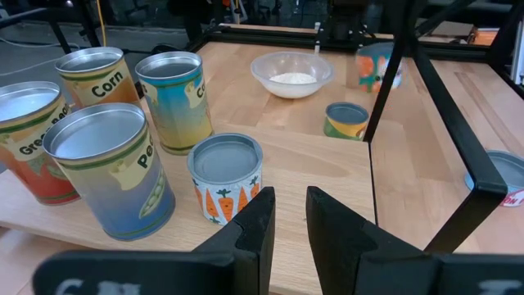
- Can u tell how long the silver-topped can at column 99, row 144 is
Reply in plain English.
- Probably 11.5 centimetres.
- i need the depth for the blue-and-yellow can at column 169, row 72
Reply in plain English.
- The camera is 27.4 centimetres from the blue-and-yellow can at column 169, row 72.
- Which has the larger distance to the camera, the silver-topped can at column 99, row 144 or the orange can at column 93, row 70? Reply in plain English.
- Looks like the orange can.
